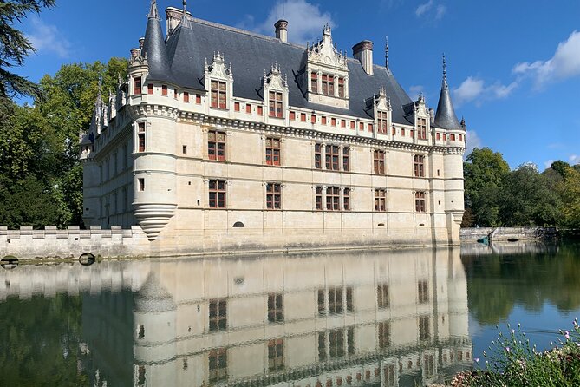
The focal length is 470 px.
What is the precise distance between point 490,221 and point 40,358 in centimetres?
5279

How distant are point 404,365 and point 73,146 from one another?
3953 cm

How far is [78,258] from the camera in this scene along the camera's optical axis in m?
22.6

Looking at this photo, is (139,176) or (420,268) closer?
(420,268)

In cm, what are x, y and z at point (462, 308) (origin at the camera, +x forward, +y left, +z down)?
(1012, -373, 249)

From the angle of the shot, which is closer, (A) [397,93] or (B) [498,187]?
(A) [397,93]

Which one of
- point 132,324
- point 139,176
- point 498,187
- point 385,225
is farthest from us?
point 498,187

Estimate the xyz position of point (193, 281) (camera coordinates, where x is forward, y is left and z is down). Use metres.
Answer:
(14.62, 3.01, 2.75)

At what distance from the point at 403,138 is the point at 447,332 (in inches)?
1109

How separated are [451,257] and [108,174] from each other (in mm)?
23001

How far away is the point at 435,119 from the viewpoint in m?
37.3

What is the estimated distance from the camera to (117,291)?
12664 mm

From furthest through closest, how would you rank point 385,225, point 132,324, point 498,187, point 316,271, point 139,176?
point 498,187 > point 385,225 > point 139,176 > point 316,271 > point 132,324

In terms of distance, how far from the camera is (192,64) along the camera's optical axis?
27.7 metres

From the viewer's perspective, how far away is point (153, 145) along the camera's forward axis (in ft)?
79.9

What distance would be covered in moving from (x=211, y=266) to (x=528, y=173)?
43.2m

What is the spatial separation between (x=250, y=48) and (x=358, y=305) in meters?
25.0

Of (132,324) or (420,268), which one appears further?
(420,268)

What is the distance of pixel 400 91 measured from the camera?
38.7m

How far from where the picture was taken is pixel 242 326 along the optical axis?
27.7ft

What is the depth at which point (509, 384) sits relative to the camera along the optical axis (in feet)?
14.0

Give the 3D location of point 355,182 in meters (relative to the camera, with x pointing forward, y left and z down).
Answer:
(32.53, -4.52, -0.75)

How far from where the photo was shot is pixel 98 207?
35.2 meters
